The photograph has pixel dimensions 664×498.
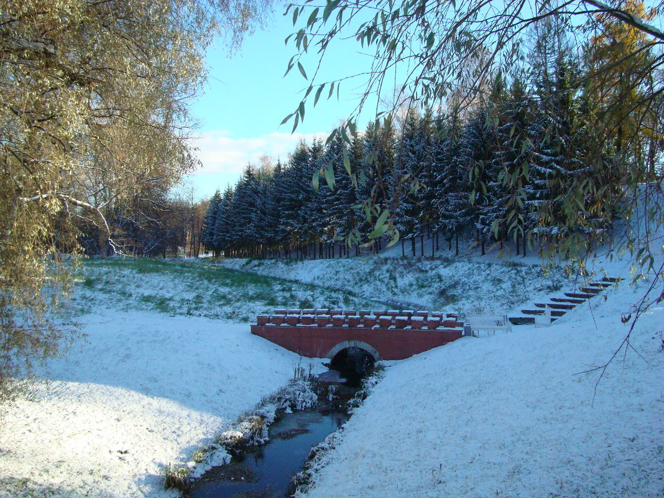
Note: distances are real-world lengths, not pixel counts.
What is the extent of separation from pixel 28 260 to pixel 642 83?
784 centimetres

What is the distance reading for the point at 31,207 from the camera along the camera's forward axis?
5.65 metres

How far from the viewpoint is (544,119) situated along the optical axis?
19.0 feet

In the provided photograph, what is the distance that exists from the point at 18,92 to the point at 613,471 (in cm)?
813

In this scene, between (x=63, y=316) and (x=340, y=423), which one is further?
(x=63, y=316)

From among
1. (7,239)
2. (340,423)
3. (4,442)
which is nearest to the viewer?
(7,239)

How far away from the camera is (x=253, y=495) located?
7.93 meters

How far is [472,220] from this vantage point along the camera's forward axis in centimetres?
2866

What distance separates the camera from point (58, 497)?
704 centimetres

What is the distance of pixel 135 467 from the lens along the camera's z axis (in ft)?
27.7

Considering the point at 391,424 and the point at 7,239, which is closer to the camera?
the point at 7,239

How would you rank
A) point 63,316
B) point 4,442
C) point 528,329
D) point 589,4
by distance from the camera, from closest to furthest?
point 589,4 < point 4,442 < point 528,329 < point 63,316

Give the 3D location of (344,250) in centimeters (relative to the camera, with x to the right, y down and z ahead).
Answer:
(121, 18, 4122)

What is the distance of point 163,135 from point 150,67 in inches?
42.8

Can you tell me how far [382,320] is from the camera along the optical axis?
16.4 metres

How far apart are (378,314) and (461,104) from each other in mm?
13394

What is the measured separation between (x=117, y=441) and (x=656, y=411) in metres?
9.74

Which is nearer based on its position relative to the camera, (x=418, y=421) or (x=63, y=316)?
(x=418, y=421)

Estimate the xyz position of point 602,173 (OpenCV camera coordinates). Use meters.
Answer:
(2.63, -0.74, 4.23)

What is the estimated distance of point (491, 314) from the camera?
56.1ft

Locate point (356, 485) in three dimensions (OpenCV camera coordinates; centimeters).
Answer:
(39, 374, 687)

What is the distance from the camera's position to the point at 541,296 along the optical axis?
2081 cm

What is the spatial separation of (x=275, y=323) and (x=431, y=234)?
19428mm
